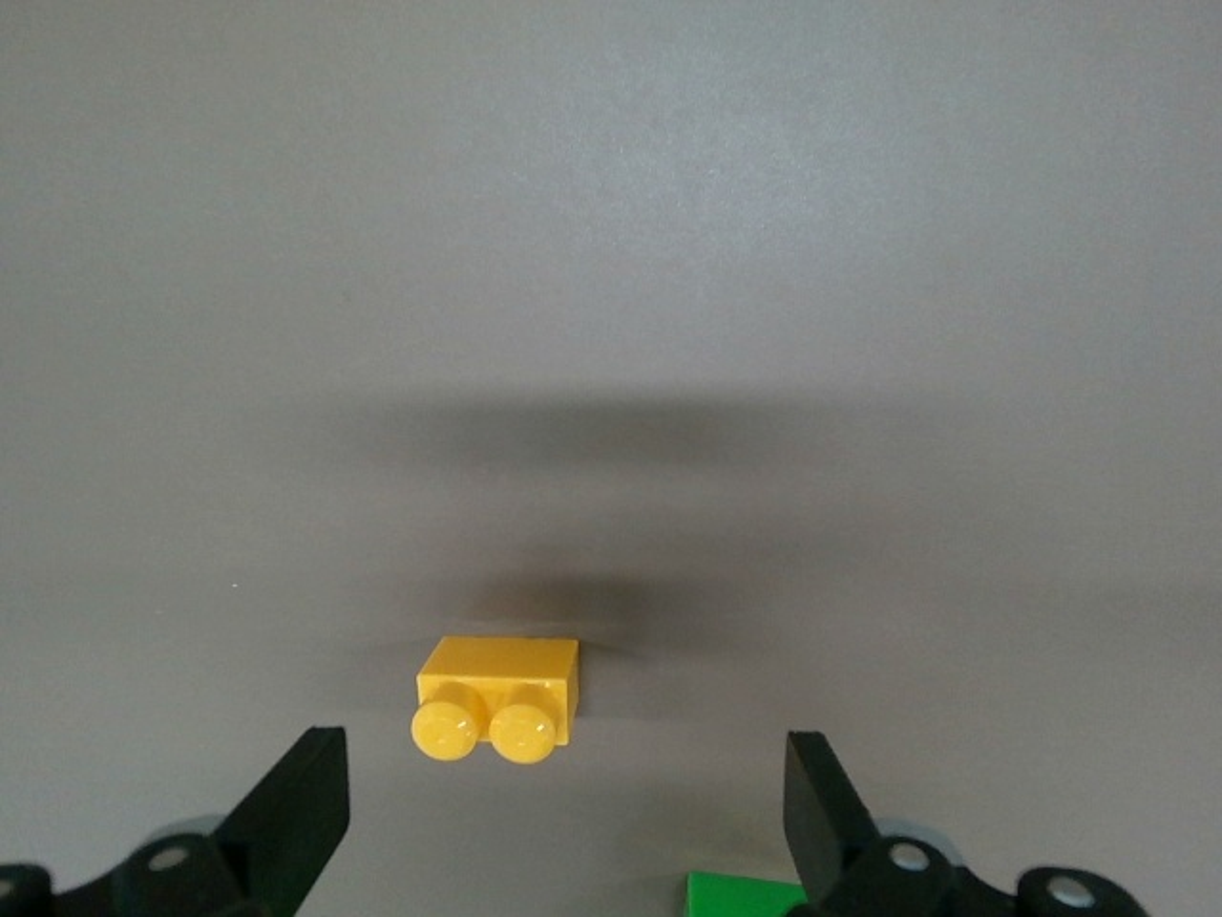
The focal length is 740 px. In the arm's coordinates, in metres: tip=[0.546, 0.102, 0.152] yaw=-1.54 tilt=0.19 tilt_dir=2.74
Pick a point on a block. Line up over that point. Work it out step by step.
Block: pixel (503, 692)
Where the gripper would land: (621, 516)
Gap right in the picture ~ -0.046 m
Gap up in the picture ~ -0.062 m
Picture right, in the arm's axes = (cos(yaw), sin(yaw)) = (cos(-1.54), sin(-1.54)) = (0.031, -1.000)
Picture up, in the arm's axes = (-sin(yaw), cos(yaw)) = (1.000, 0.031)
Move = gap right * picture right + gap up * picture up = -0.046 * (0.031, -1.000) + (-0.062) * (1.000, 0.031) = (-0.063, 0.044) m
New position = tip + move = (0.546, 0.102) + (-0.063, 0.044) = (0.483, 0.146) m
Distance to move = sqrt((-0.063)**2 + 0.044**2) = 0.077 m
Lined up already (within 0.02 m)? 0.077 >= 0.02, so no
